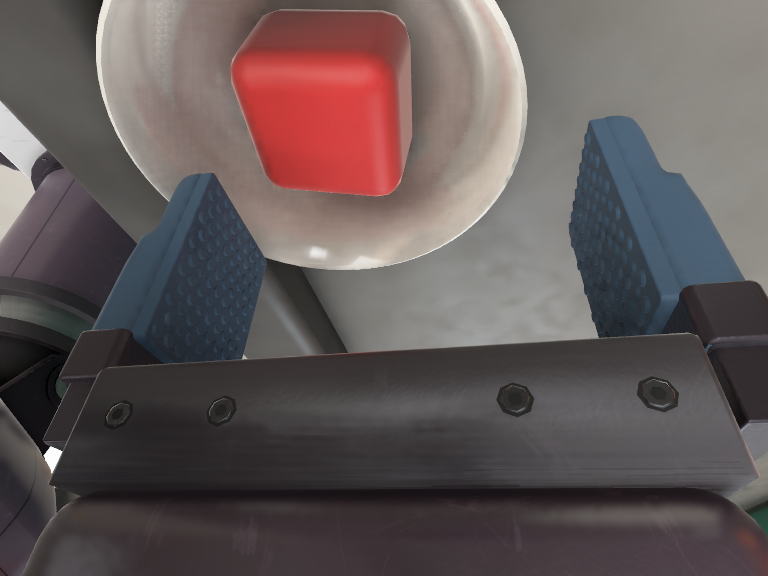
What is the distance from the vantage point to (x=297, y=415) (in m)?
0.066

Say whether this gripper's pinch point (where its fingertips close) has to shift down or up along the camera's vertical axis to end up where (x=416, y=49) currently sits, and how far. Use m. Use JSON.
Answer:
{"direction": "up", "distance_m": 0.048}

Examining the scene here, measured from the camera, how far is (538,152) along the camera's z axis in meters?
0.177

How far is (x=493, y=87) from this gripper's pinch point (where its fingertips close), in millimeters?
40

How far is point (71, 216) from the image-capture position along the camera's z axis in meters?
0.551

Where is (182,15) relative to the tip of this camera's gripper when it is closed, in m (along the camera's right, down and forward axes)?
(-0.059, -0.050, -0.006)

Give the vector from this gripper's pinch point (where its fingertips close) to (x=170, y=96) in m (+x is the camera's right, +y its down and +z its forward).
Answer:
(-0.068, -0.033, 0.007)

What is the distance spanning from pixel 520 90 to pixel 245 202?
100 millimetres

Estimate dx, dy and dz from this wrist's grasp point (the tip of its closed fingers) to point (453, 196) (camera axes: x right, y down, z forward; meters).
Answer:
(0.019, -0.006, 0.023)

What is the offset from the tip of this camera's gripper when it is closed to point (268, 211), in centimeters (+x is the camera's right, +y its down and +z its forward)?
(-4.7, -0.4, 3.8)

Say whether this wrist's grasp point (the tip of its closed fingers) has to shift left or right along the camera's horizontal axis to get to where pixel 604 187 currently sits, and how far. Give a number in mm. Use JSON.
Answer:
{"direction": "right", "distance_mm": 42}

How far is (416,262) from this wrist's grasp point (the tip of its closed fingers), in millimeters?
108

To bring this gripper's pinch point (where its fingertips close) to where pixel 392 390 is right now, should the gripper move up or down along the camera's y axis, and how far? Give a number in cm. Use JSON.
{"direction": "down", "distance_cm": 3.9}

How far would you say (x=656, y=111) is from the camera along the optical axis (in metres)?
0.161

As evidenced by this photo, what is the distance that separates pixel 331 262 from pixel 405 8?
8.3 cm

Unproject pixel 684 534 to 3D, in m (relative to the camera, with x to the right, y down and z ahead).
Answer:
(0.032, 0.026, 0.049)

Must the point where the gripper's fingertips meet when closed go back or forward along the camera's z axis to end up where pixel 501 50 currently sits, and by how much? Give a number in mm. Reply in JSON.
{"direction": "back", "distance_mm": 25}

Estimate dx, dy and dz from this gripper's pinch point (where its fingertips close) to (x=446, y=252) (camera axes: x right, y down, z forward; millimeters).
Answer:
(27, 6, 99)

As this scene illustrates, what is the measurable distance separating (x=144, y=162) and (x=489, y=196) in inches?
4.00

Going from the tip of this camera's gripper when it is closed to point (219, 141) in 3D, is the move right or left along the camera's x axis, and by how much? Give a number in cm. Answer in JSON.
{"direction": "left", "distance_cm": 6.1}
